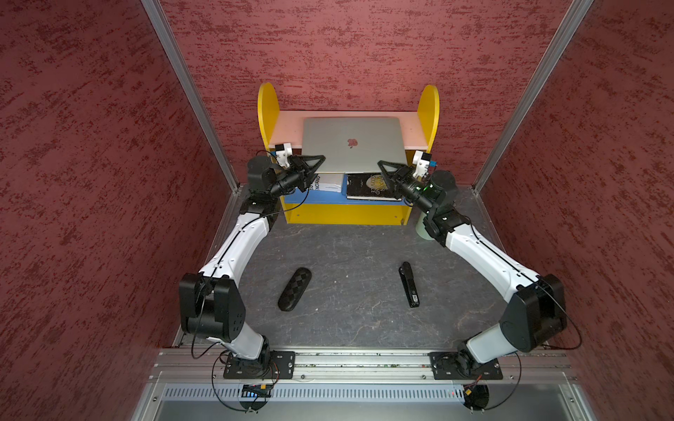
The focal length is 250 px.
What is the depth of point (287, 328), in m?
0.826
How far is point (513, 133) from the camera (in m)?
1.017
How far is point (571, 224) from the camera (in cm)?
75.9
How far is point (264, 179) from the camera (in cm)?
59.5
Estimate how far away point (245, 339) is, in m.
0.574
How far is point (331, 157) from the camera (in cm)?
73.4
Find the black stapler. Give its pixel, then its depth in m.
(405, 269), 0.901 m
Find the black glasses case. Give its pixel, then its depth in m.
(296, 286), 0.875 m
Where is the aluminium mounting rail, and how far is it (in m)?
(525, 365), 0.788 m
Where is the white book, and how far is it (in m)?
(325, 186), 0.998 m
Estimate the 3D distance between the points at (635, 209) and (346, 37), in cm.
87.3
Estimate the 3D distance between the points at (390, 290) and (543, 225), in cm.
56.8
